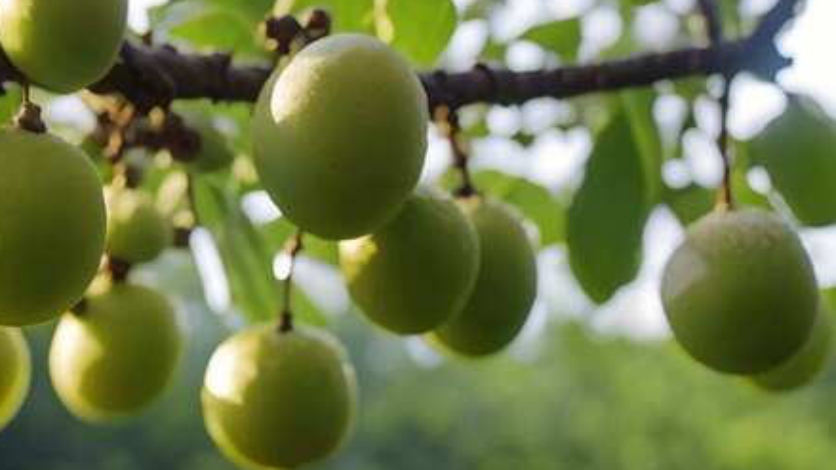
Input: What would you say the width of the twig located at (288, 282) is? (in mm) No need to be exact.
Output: 2
Input: Is the green fruit located at (341, 136) small enough across to fit a 20 mm opening?
Output: no
Input: Jaw opening for the fruit stem located at (724, 151)? (in mm) No need to be exact.
Output: 2
Input: Estimate, in the real 3D scene, the distance from the twig located at (288, 282) to the fruit stem located at (724, 151). (in mm) No need to be exact.
Output: 103
Input: Give the depth of the twig located at (288, 282) relative to the camera. (in mm) No need to be exact.
Output: 420
Input: Tell me how long the fruit stem located at (724, 151) is, end to end. (in mm) No need to be exact.
Output: 30
